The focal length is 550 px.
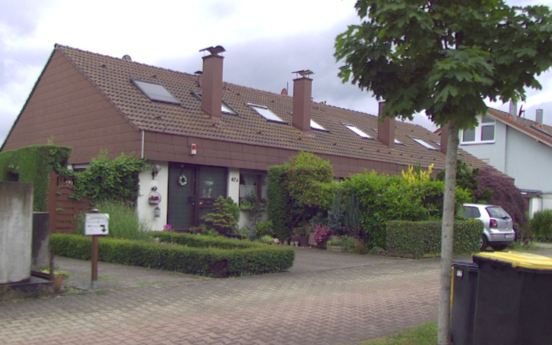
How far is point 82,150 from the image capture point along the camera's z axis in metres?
16.9

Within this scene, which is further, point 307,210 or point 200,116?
point 200,116

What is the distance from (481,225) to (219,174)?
7657 mm

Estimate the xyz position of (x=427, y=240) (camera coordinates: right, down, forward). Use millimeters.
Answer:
(3700, 1627, 13836)

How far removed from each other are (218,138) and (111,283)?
868 cm

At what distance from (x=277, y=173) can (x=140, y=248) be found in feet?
24.1

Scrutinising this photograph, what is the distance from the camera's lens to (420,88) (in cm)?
535

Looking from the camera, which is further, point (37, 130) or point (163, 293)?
point (37, 130)

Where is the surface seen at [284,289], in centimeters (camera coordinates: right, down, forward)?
(12, 170, 822)

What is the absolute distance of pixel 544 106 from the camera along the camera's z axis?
146 feet

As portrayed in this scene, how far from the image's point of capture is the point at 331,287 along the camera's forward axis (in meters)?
8.72

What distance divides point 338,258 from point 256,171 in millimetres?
6034

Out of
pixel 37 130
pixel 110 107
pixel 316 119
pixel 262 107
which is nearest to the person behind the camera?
pixel 110 107

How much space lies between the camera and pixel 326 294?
7.97 metres

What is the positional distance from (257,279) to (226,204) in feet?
25.6

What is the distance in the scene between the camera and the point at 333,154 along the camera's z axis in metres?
20.2

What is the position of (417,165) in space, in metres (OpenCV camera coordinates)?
(5.70, -0.26, 23.06)

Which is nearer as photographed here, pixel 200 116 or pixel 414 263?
pixel 414 263

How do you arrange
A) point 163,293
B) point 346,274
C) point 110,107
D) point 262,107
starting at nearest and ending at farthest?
point 163,293
point 346,274
point 110,107
point 262,107

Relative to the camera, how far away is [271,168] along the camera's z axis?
17.3 metres

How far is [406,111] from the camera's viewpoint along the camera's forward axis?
5.40m

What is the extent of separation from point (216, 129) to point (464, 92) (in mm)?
13042

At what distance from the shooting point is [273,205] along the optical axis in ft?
56.5
